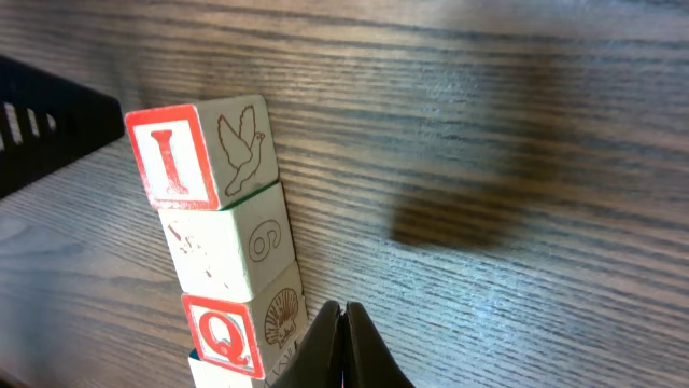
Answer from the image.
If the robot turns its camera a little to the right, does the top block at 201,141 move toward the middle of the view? no
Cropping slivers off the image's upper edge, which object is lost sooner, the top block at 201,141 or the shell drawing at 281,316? the top block
